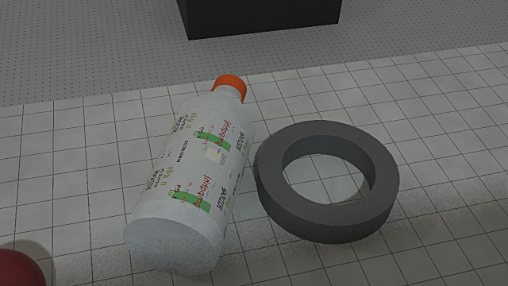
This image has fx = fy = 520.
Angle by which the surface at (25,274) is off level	49°
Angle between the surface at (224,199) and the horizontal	60°
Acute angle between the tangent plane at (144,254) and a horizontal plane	90°
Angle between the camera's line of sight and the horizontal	45°
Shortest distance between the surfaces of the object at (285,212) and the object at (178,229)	9mm
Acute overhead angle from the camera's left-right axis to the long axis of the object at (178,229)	78°
